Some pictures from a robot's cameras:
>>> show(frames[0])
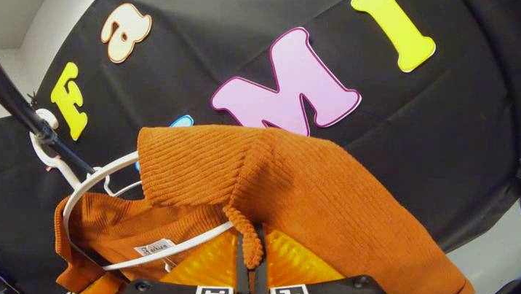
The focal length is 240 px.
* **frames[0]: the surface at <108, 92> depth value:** 75 centimeters.
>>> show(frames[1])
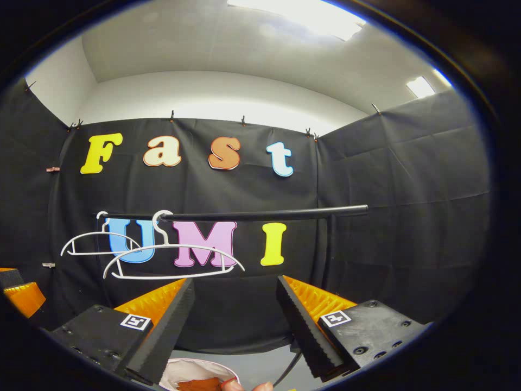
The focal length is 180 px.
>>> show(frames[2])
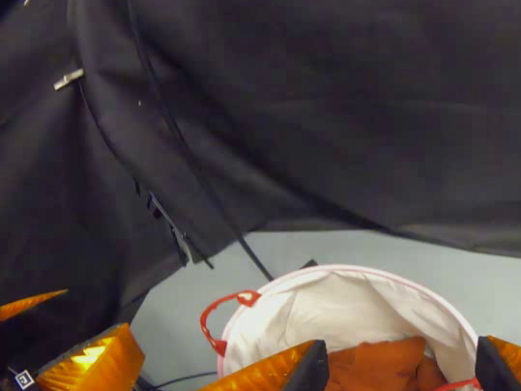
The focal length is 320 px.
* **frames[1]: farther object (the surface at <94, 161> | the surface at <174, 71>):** The surface at <174, 71>.
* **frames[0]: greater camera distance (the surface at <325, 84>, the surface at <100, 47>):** The surface at <100, 47>.
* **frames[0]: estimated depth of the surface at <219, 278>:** 9 centimeters.
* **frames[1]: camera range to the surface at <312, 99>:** 214 centimeters.
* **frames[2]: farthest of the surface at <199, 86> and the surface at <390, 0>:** The surface at <199, 86>.
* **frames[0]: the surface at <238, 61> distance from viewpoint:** 63 centimeters.
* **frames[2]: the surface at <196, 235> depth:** 140 centimeters.
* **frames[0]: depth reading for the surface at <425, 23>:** 50 centimeters.
